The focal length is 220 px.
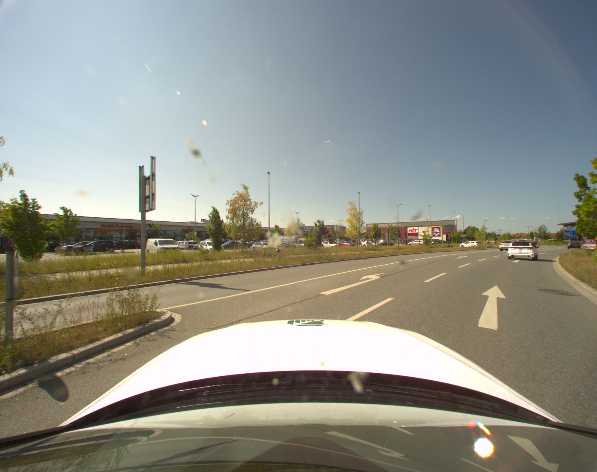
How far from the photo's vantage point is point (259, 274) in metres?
9.91

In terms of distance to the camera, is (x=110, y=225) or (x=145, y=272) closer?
(x=145, y=272)

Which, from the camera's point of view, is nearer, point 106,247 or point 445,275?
point 445,275

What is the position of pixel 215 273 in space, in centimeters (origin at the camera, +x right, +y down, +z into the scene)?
(-384, 169, 979)

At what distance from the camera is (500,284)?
23.9 ft

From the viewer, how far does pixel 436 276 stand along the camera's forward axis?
29.3ft

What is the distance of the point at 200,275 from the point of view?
30.5 ft

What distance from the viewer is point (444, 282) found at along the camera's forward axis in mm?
7633

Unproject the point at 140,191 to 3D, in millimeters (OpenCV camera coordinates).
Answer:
(-7047, -1862, 9704)

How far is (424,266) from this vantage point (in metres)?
12.2

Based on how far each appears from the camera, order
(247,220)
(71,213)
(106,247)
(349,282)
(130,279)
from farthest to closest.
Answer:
(106,247) → (71,213) → (247,220) → (130,279) → (349,282)

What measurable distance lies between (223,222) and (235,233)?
6.20 meters

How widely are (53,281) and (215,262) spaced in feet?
19.5

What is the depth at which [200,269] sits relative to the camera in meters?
10.1

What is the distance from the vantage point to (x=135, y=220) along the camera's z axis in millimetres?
50293

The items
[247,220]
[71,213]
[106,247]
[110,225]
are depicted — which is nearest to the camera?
[247,220]

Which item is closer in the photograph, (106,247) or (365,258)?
(365,258)

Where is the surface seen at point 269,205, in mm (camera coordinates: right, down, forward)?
(-4386, -3878, 29588)

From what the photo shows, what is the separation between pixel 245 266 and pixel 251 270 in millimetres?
642

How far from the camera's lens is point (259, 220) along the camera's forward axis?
792 inches

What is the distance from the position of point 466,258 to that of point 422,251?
11.1 meters

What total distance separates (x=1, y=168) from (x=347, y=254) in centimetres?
2073

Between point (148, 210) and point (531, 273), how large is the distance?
54.0 feet
